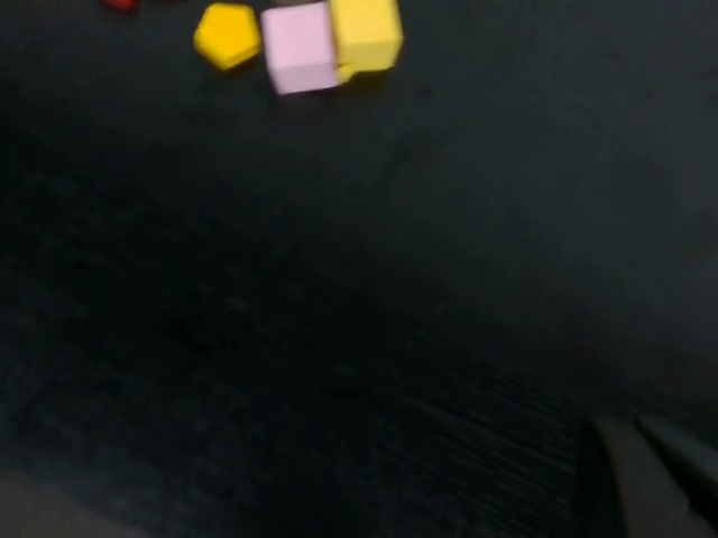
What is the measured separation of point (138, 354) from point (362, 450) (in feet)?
0.460

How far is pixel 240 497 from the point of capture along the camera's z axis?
0.383m

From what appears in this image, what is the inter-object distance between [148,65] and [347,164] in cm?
13.5

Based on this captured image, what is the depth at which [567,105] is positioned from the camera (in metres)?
0.450

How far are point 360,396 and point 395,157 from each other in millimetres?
151

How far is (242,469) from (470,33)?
1.021 feet

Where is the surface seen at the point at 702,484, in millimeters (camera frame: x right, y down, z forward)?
(46, 27, 89)

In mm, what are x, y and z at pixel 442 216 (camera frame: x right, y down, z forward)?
(58, -38, 425)

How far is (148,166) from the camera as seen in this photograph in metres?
0.408

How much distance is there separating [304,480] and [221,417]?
6.0cm

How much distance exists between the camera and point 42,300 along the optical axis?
386 millimetres

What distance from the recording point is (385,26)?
1.405ft

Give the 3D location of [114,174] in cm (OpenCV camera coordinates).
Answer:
(-13.9, -6.1, 40.4)

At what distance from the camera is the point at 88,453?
37.6 cm

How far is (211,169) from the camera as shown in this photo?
1.352 feet

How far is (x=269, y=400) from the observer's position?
1.291 feet

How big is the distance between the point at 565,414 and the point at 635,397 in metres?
0.047

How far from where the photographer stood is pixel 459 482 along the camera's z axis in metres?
0.401
